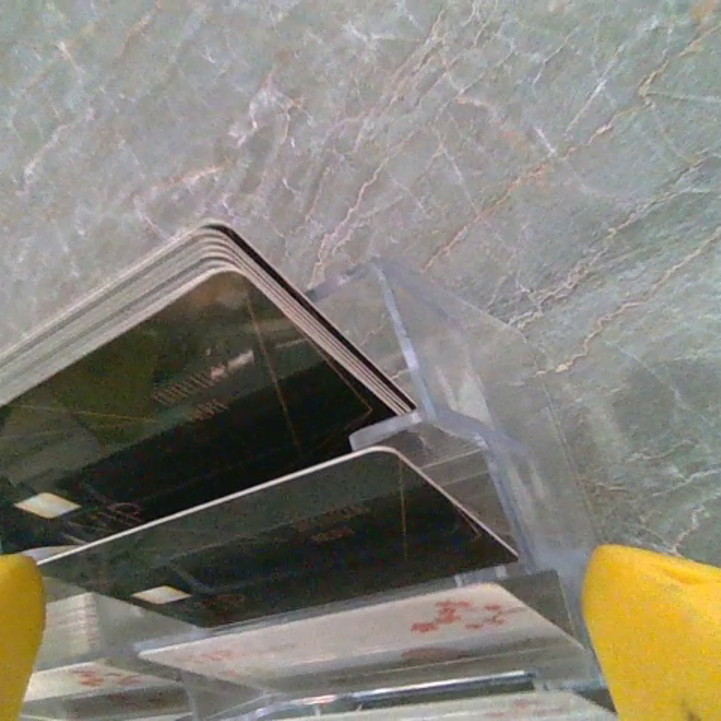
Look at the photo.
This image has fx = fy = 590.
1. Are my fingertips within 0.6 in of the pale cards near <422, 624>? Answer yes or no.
no
